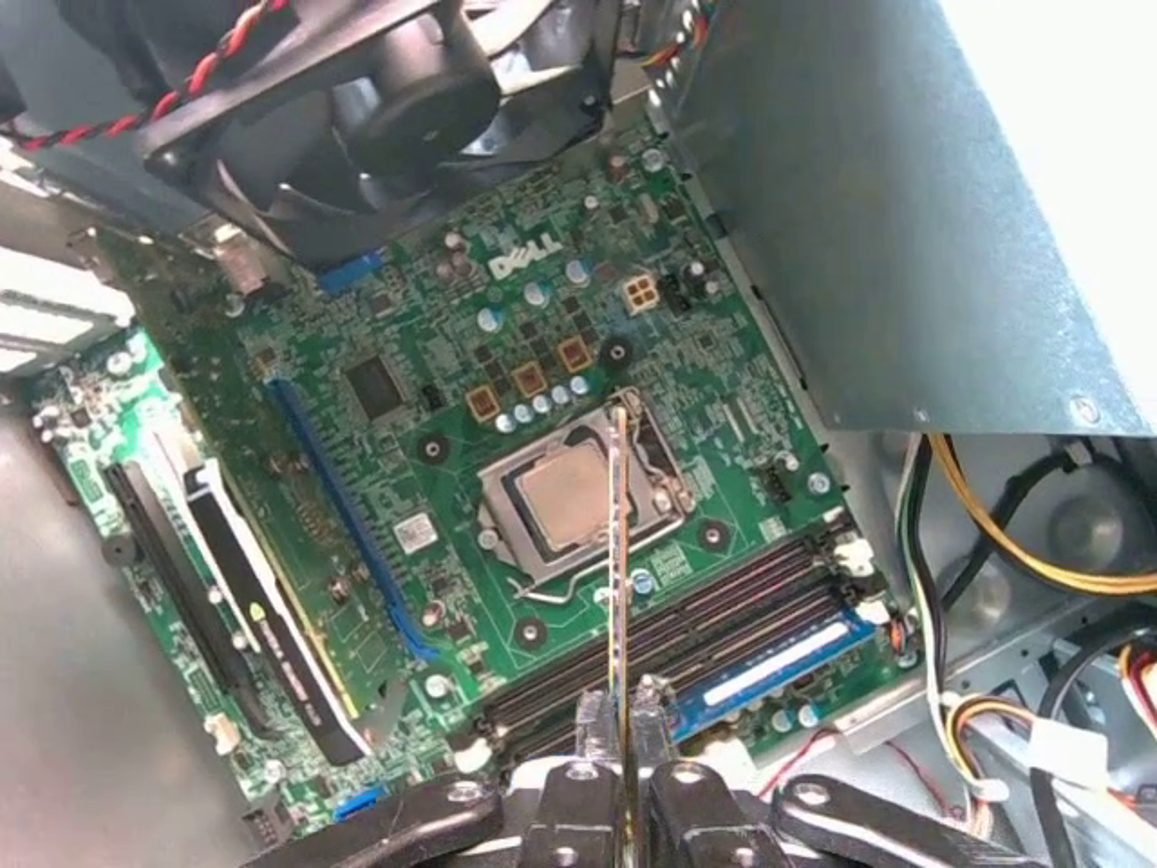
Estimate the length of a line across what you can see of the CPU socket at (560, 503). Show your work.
True size ≈ 7.1 cm
Edges: (491, 538), (667, 450)
Size in the image = √((667 − 491)² + (538 − 450)²) = 197 px
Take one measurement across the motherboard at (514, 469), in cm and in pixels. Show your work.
True size ≈ 24.9 cm
Edges: (112, 563), (795, 404)
Size in the image = √((795 − 112)² + (563 − 404)²) = 701 px
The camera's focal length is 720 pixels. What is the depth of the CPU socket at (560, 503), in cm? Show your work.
Depth = focal length × true size / size in the image = 720 × 7.1 / 197 = 25.9 cm
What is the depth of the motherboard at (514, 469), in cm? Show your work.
Depth = focal length × true size / size in the image = 720 × 24.9 / 701 = 25.6 cm
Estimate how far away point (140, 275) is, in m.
0.194
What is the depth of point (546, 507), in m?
0.254
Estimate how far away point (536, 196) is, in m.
0.258
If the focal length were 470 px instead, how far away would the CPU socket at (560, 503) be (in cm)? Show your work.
Depth = focal length × true size / size in the image = 470 × 7.1 / 197 = 16.9 cm
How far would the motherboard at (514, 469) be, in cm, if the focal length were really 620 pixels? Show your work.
Depth = focal length × true size / size in the image = 620 × 24.9 / 701 = 22.0 cm
